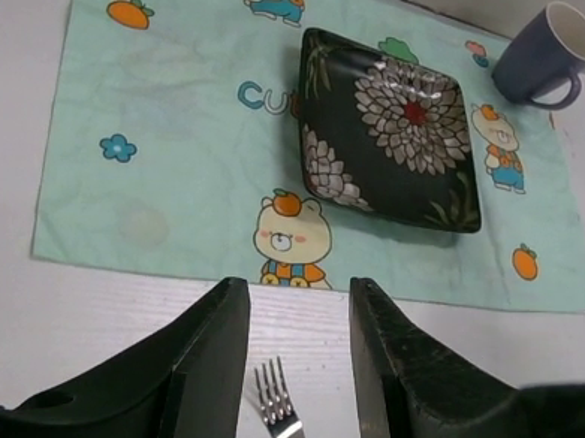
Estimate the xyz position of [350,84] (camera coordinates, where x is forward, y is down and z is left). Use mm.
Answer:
(578, -133, -58)

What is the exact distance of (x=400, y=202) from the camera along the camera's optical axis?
53.7cm

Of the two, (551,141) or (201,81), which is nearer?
(201,81)

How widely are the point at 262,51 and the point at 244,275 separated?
226mm

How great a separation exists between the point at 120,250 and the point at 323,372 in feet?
0.58

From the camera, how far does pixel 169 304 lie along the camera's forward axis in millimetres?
420

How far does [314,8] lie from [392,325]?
0.56m

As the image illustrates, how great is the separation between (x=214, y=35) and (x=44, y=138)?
0.619ft

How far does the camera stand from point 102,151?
447mm

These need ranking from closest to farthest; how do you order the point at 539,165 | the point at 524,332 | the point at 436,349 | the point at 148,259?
the point at 436,349 → the point at 148,259 → the point at 524,332 → the point at 539,165

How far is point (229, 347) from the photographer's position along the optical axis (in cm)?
12.5

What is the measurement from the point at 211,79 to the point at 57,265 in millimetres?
211

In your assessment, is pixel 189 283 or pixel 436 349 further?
pixel 189 283

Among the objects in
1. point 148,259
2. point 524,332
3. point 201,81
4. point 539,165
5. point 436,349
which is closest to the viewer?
point 436,349

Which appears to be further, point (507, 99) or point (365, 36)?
point (507, 99)

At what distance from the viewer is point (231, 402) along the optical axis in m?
0.12

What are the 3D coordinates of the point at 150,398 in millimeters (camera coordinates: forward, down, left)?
(74, 23, 18)

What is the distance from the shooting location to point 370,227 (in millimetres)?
524

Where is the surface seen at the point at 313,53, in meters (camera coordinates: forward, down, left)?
(0.557, -0.158, -0.020)

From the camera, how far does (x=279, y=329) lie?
0.45m

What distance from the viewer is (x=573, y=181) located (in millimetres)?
684

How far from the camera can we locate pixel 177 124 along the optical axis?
0.48m

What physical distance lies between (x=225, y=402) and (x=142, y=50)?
43.8cm
